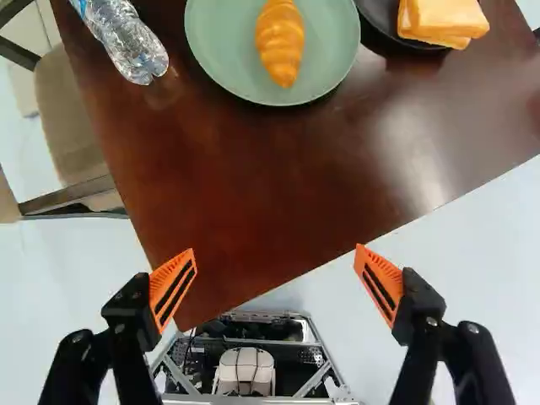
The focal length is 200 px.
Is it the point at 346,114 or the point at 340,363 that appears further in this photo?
the point at 340,363

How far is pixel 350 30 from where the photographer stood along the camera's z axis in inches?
11.84

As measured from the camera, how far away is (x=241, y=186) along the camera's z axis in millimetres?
287

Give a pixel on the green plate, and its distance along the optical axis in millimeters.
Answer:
(333, 50), 302 millimeters

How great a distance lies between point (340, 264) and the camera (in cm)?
102.8

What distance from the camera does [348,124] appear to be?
307 millimetres

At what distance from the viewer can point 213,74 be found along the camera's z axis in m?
0.275

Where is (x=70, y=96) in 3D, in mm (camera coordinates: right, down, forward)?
(-528, -296, 501)

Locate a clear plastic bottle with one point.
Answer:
(126, 38)

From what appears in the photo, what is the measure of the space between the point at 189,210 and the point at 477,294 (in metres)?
1.501

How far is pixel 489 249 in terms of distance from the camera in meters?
1.080

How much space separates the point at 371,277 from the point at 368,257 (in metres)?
0.014

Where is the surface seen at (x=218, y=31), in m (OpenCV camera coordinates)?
(-0.086, -0.261, 0.288)

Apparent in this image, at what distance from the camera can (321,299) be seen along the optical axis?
1013mm

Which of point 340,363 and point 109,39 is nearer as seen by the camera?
point 109,39

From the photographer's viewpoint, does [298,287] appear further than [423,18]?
Yes

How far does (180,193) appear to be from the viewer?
280 millimetres

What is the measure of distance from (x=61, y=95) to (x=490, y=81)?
3.086ft

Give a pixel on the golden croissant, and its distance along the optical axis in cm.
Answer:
(281, 43), 26.1 cm

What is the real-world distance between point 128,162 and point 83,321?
1.057m
